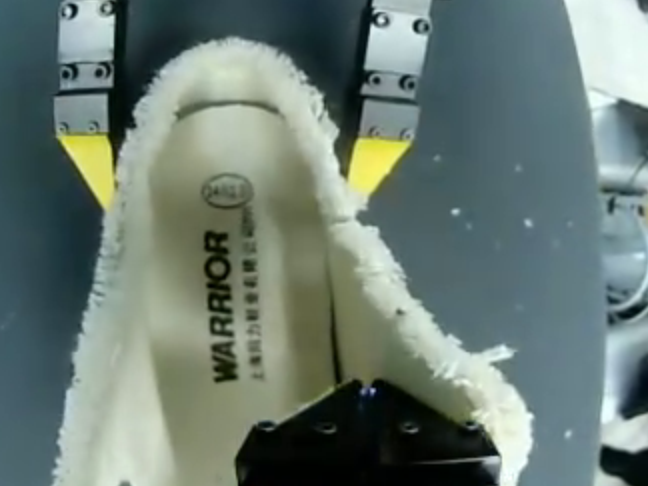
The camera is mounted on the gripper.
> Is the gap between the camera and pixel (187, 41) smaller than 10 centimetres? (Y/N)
N
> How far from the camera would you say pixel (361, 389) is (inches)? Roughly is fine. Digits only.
4
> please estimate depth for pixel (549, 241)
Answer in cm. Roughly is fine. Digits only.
20
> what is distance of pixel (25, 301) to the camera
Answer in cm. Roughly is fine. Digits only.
14
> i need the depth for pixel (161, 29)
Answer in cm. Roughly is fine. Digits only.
16
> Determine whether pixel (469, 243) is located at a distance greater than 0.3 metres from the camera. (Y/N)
N
